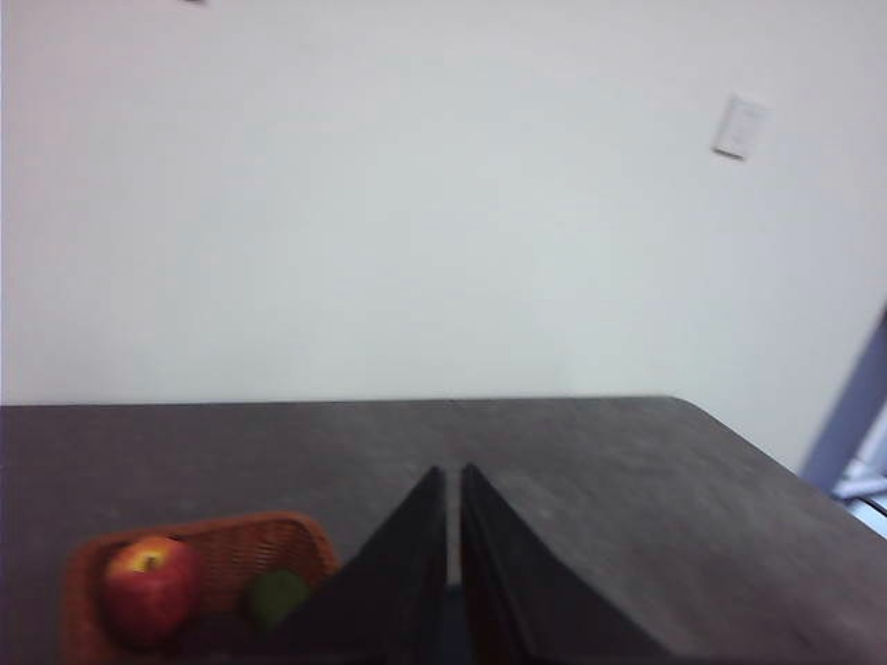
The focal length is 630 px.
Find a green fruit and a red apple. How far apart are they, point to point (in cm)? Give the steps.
Green fruit: pixel (275, 592), depth: about 48.6 cm
Red apple: pixel (153, 578), depth: about 44.8 cm
Gap in the image plane: about 8.0 cm
Depth gap = 48.6 - 44.8 = 3.8 cm
Distance = sqrt(gap in the image plane^2 + depth gap^2) = sqrt(8.0^2 + 3.8^2) = 8.9 cm
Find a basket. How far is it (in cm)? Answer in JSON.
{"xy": [247, 546], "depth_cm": 55.0}
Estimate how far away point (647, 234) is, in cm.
103.6
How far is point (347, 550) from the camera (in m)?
0.634
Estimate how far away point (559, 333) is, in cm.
104.9
